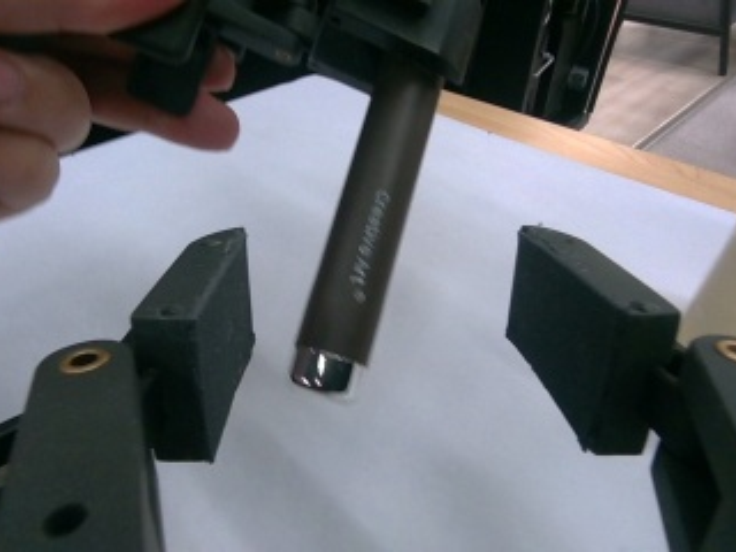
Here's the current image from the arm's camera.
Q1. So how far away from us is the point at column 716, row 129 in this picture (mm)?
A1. Its depth is about 2135 mm.

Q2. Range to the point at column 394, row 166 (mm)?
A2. Depth: 130 mm.

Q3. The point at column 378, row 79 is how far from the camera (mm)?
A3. Around 144 mm.

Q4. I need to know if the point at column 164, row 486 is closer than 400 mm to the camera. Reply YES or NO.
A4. YES

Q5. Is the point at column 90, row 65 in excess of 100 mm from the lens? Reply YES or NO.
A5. YES

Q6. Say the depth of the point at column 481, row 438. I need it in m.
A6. 0.191 m.

